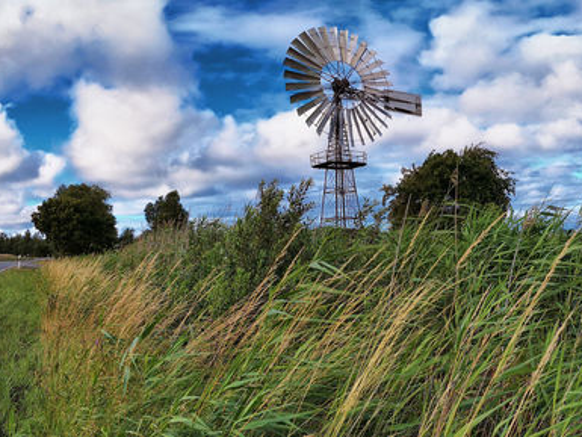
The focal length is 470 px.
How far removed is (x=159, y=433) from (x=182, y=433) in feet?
0.49

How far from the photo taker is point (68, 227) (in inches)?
1396

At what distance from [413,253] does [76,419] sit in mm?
3575

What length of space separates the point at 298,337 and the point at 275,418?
1.63m

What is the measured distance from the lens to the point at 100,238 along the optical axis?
38220 millimetres

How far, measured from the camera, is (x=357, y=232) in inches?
266

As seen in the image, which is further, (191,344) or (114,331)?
(114,331)

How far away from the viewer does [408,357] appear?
3362mm

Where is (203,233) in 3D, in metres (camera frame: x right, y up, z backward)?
(-1.70, -0.30, -9.43)

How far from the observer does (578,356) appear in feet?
11.6

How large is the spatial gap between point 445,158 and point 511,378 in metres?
32.8

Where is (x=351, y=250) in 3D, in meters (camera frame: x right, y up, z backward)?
(0.74, -0.38, -5.65)

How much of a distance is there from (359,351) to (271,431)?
0.89 meters

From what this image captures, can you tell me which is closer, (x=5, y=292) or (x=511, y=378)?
(x=511, y=378)

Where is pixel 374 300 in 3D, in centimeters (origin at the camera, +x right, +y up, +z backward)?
(85, -82, -470)

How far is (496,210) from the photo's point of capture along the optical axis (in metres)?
6.18

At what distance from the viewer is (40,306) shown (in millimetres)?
11415

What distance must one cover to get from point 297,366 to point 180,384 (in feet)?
4.39

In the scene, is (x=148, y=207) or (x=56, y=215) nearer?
(x=56, y=215)

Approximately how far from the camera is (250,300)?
5.56m

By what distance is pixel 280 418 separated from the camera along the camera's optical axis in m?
2.62

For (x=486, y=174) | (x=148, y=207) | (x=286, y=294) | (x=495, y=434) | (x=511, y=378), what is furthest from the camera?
(x=148, y=207)

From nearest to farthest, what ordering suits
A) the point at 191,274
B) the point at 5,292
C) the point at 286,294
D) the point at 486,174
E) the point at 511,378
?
the point at 511,378, the point at 286,294, the point at 191,274, the point at 5,292, the point at 486,174
